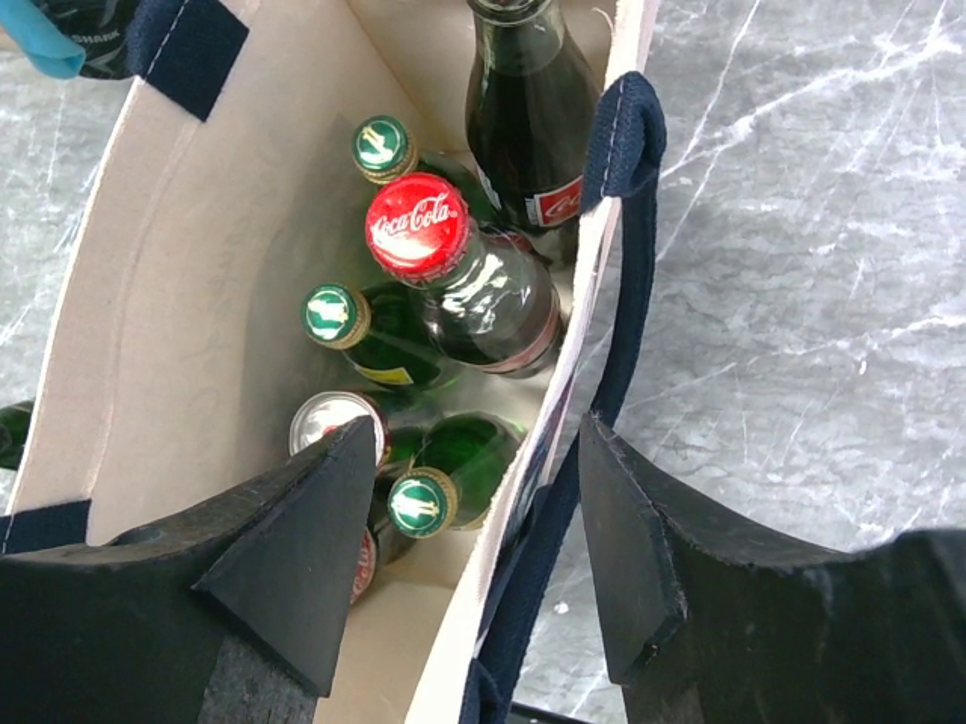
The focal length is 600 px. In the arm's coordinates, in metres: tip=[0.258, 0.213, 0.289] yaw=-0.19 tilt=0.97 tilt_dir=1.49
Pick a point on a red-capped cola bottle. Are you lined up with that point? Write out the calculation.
Red-capped cola bottle: pixel (488, 300)
Where the gripper would land, going straight down: (553, 415)
Gap right in the image ≈ -0.008 m
Gap up in the image ≈ 0.044 m
Image right, in the arm's axes = (cos(yaw), sin(yaw)) = (cos(-0.19), sin(-0.19)) = (0.982, -0.189)
Image up, in the arm's axes = (-sin(yaw), cos(yaw)) = (0.189, 0.982)
Move = gap right · image right + gap up · image up = -0.008 · (0.982, -0.189) + 0.044 · (0.189, 0.982) = (0.000, 0.045) m
New position = tip + move = (0.258, 0.213) + (0.000, 0.045) = (0.258, 0.258) m
Length of the move = √(0.000² + 0.045²) = 0.045 m
Lined up (within 0.02 m)? 0.045 ≥ 0.02, so no
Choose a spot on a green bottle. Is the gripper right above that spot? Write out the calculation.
Green bottle: pixel (444, 493)
Where the gripper would land, going straight down: (553, 415)
Gap right in the image ≈ -0.032 m
Gap up in the image ≈ -0.030 m
Image right, in the arm's axes = (cos(yaw), sin(yaw)) = (cos(-0.19), sin(-0.19)) = (0.982, -0.189)
Image up, in the arm's axes = (-sin(yaw), cos(yaw)) = (0.189, 0.982)
Move = gap right · image right + gap up · image up = -0.032 · (0.982, -0.189) + (-0.030) · (0.189, 0.982) = (-0.037, -0.023) m
New position = tip + move = (0.258, 0.213) + (-0.037, -0.023) = (0.221, 0.190) m
Length of the move = √((-0.037)² + (-0.023)²) = 0.044 m
Lined up (within 0.02 m)? 0.044 ≥ 0.02, so no
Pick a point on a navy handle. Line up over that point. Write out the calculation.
Navy handle: pixel (628, 139)
Where the gripper would land, going straight down: (553, 415)
Gap right in the image ≈ 0.040 m
Gap up in the image ≈ 0.079 m
Image right, in the arm's axes = (cos(yaw), sin(yaw)) = (cos(-0.19), sin(-0.19)) = (0.982, -0.189)
Image up, in the arm's axes = (-sin(yaw), cos(yaw)) = (0.189, 0.982)
Move = gap right · image right + gap up · image up = 0.040 · (0.982, -0.189) + 0.079 · (0.189, 0.982) = (0.054, 0.070) m
New position = tip + move = (0.258, 0.213) + (0.054, 0.070) = (0.312, 0.283) m
Length of the move = √(0.054² + 0.070²) = 0.088 m
Already lined up (within 0.02 m)? 0.088 ≥ 0.02, so no
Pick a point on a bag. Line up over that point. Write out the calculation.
Bag: pixel (183, 365)
Where the gripper would land, going straight down: (553, 415)
Gap right in the image ≈ -0.143 m
Gap up in the image ≈ 0.022 m
Image right, in the arm's axes = (cos(yaw), sin(yaw)) = (cos(-0.19), sin(-0.19)) = (0.982, -0.189)
Image up, in the arm's axes = (-sin(yaw), cos(yaw)) = (0.189, 0.982)
Move = gap right · image right + gap up · image up = -0.143 · (0.982, -0.189) + 0.022 · (0.189, 0.982) = (-0.136, 0.049) m
New position = tip + move = (0.258, 0.213) + (-0.136, 0.049) = (0.122, 0.262) m
Length of the move = √((-0.136)² + 0.049²) = 0.145 m
Already lined up (within 0.02 m)? 0.145 ≥ 0.02, so no
